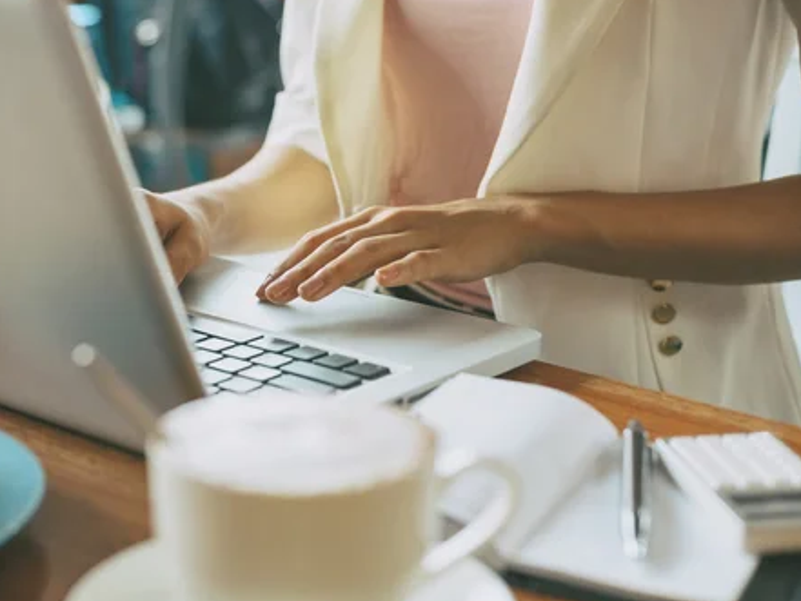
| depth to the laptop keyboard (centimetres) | 104.9 |
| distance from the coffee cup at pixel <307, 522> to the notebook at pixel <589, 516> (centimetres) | 22.1 |
